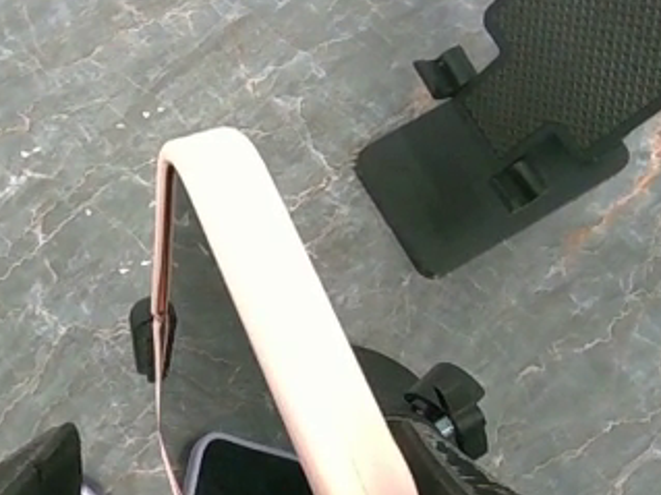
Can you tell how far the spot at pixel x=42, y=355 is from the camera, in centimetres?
35.5 centimetres

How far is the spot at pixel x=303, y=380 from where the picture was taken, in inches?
3.9 inches

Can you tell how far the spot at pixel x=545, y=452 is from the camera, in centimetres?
36.7 centimetres

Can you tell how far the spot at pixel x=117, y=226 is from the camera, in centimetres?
37.5 centimetres

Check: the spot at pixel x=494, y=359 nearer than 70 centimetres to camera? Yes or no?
yes

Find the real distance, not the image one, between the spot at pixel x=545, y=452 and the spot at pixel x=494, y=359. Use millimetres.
47 millimetres

